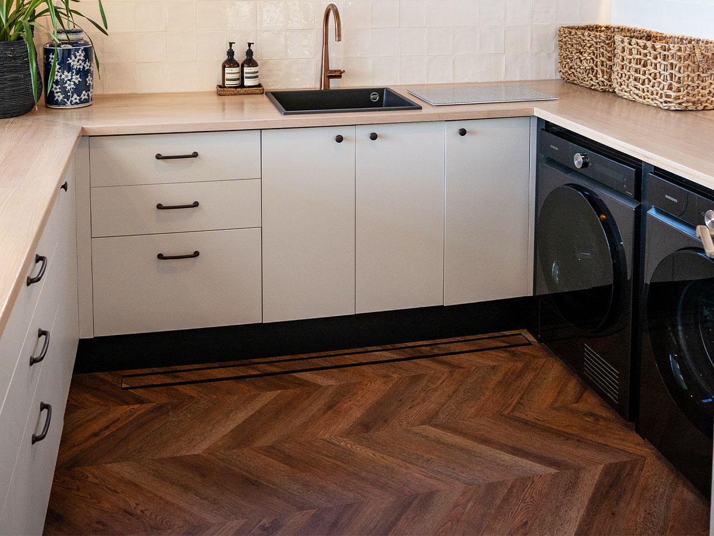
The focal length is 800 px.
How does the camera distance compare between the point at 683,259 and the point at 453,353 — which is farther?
the point at 453,353

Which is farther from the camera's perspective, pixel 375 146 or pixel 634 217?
pixel 375 146

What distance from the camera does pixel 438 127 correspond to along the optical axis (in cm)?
275

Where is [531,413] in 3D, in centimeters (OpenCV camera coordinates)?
(55, 46, 251)

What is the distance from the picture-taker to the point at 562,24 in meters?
3.37

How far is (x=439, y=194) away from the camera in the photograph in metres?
2.82

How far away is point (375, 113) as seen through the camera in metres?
2.70

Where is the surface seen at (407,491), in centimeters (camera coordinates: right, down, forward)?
(13, 59, 212)

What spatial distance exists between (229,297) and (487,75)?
4.83 ft

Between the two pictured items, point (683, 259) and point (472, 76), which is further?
point (472, 76)

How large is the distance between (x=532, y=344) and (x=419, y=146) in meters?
0.89

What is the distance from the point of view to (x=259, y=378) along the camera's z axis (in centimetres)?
277

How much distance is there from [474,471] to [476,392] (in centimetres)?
48

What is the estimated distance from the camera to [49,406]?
1674 millimetres

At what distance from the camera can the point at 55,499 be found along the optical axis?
207 centimetres

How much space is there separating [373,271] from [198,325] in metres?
0.65

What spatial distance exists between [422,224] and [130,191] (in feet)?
3.29

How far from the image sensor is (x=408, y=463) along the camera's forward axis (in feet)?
7.37

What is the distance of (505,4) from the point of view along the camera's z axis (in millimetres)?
3293

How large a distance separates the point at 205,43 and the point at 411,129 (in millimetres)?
937

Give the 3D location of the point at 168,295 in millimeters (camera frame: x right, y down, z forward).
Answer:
(-643, 92, 2713)

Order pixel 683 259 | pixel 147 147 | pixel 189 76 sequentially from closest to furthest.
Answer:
pixel 683 259
pixel 147 147
pixel 189 76

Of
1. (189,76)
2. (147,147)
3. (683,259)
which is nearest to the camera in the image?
(683,259)
